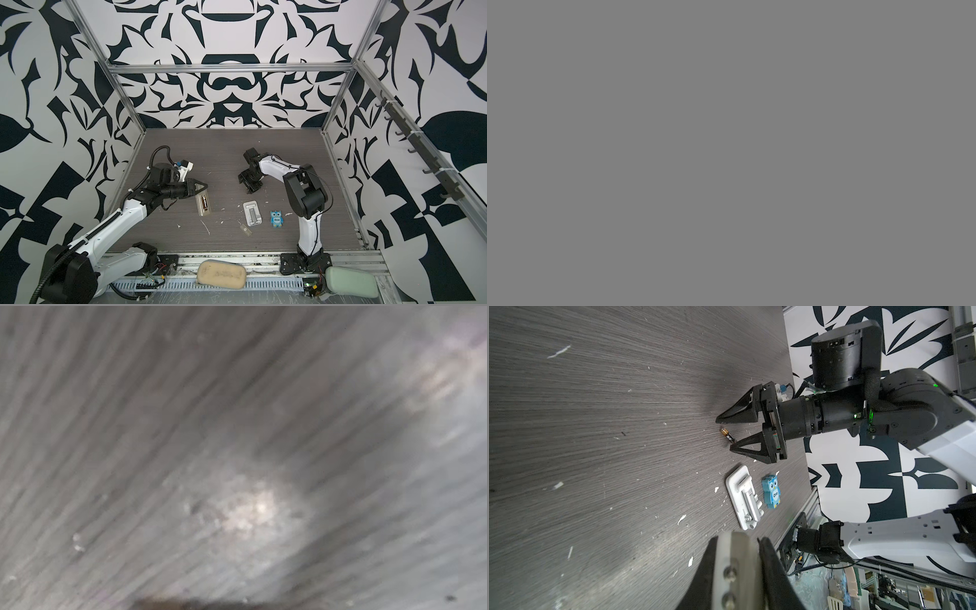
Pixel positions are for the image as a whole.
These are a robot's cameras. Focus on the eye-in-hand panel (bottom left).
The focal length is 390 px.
Estimate how far point (x=86, y=598) lies from point (x=71, y=442) in the physical scene. Report lengths in millimetres.
43
So how far away from us is point (x=83, y=502) in this picture, in millimetres?
70
At what distance from the camera does point (x=86, y=598) appear, in millimetres?
86
